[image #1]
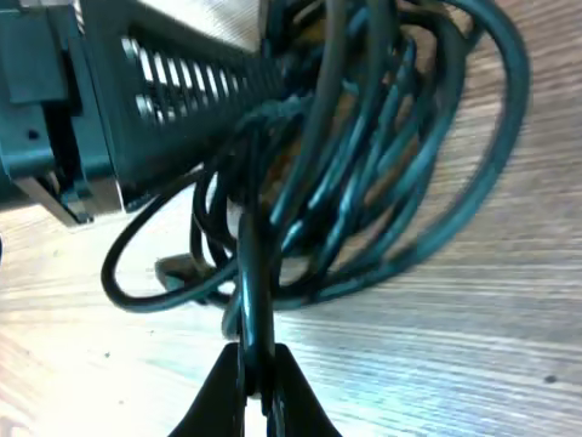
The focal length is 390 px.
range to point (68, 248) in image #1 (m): 0.338
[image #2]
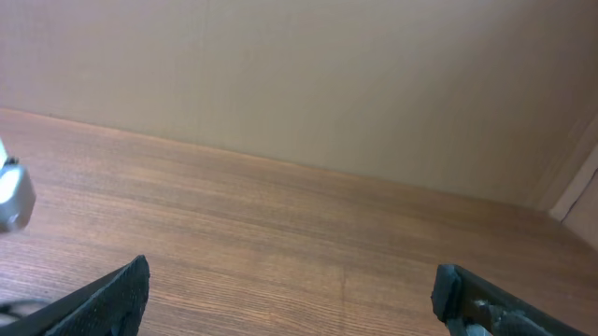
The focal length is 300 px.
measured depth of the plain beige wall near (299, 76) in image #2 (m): 0.571
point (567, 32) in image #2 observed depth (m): 0.522
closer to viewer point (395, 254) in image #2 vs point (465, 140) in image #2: point (395, 254) in image #2
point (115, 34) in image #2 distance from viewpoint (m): 0.558
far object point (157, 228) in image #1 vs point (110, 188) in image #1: point (157, 228) in image #1
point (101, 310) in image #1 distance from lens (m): 0.304
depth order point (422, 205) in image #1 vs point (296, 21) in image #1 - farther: point (296, 21) in image #1
